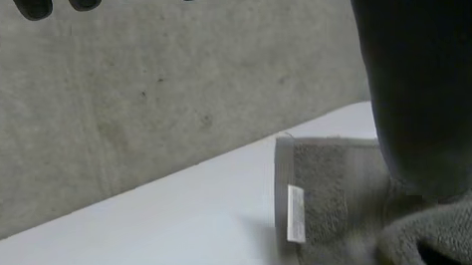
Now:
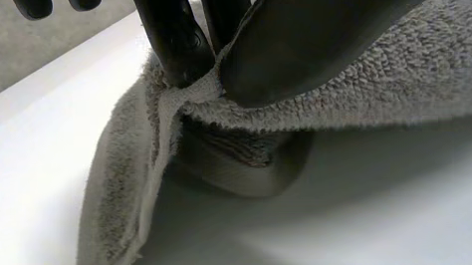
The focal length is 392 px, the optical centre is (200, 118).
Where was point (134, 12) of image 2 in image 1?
[254, 144]
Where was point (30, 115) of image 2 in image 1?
[149, 238]
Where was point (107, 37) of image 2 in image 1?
[226, 165]
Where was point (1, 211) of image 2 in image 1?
out of view
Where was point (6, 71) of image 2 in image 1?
[128, 176]
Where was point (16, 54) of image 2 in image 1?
[141, 162]
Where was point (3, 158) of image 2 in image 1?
out of view
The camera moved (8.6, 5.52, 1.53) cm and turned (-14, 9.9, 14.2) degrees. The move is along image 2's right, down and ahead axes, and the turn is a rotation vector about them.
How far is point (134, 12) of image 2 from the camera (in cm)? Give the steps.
Same point in image 1: (254, 144)
Lens distortion: small
Without the rotation = (254, 144) rotated by (14, -9.9, -14.2) degrees = (179, 43)
Parallax in x = 179 - 134 = 45 px
Pixels from centre = 179 - 200 = -21 px
Depth = (focal length * move right - pixels from centre * move ahead) / parallax = (392 * 8.6 - (-21) * 1.53) / 45 = (3371.2 - (-32.13)) / 45 = 3403.33 / 45 = 75.6 cm
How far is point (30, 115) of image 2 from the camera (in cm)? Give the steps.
Same point in image 1: (149, 238)
Lens distortion: small
Without the rotation = (149, 238) rotated by (14, -9.9, -14.2) degrees = (102, 158)
Parallax in x = 102 - 30 = 72 px
Pixels from centre = 102 - 200 = -98 px
Depth = (focal length * move right - pixels from centre * move ahead) / parallax = (392 * 8.6 - (-98) * 1.53) / 72 = (3371.2 - (-149.94)) / 72 = 3521.14 / 72 = 48.9 cm
